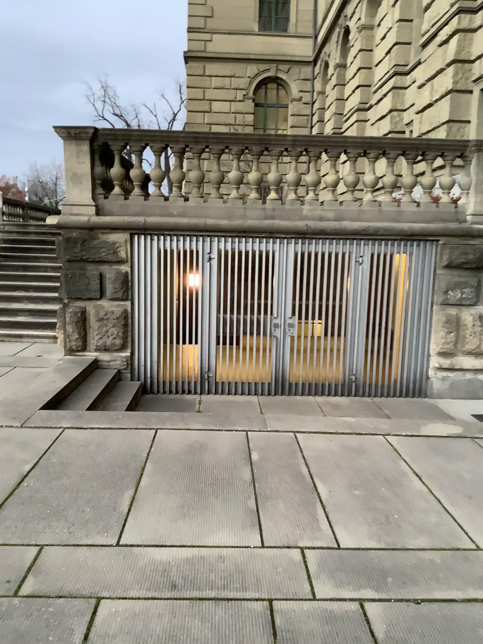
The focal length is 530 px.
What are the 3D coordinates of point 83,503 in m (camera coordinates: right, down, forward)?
(-0.91, 1.09, 3.10)

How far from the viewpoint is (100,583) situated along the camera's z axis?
7.89 ft

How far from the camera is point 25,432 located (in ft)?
13.7

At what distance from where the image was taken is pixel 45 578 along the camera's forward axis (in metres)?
2.42

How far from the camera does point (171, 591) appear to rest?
2375mm

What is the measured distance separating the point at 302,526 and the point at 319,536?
0.13 m

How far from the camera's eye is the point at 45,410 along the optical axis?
4.71 meters

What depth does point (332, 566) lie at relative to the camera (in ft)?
8.50

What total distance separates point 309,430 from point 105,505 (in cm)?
195

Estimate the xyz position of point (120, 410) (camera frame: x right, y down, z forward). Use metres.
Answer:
(-1.09, 0.86, 4.85)

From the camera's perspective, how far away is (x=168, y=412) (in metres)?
4.90

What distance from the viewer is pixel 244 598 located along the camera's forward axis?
2338mm

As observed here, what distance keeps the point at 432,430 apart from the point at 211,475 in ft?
6.76

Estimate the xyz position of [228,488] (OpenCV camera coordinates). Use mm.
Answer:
(-73, 1096, 3387)

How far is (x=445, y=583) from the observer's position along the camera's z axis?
8.16 feet

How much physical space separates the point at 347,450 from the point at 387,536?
1190 millimetres
